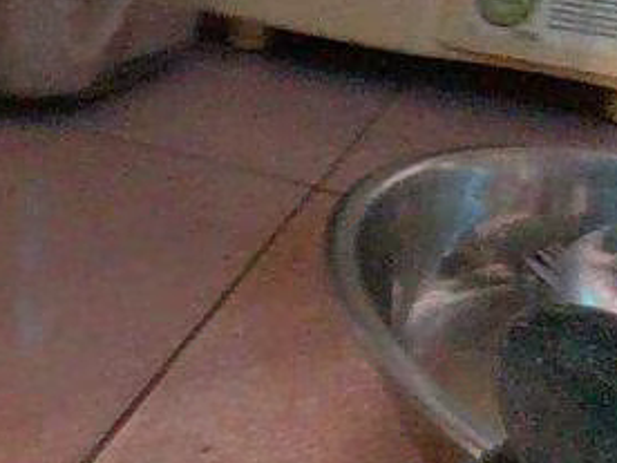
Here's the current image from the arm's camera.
Pixel [407, 10] to pixel [521, 45], how far? [cm] Tell me briefly.
approx 4.3 centimetres
Next, the distance between pixel [466, 363] and pixel [510, 215]. [cm] Tell me briefly.
Straight line: 4.7 centimetres.
Is pixel [521, 45] or is pixel [510, 215] the farther one from the camera? Answer in a sentence.
Pixel [521, 45] is farther.
